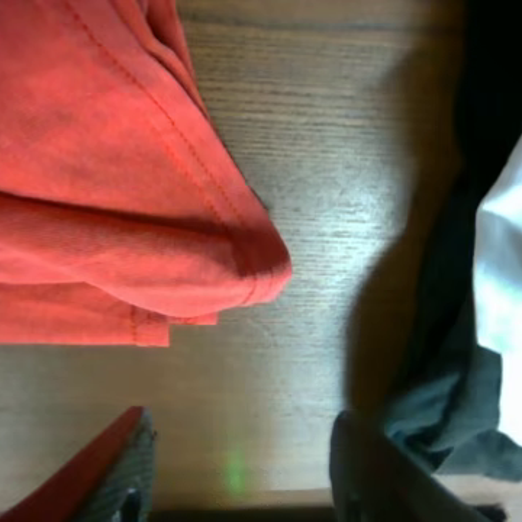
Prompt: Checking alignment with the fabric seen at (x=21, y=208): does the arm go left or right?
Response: left

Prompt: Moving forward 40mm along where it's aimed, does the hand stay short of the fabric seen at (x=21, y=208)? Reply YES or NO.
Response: YES

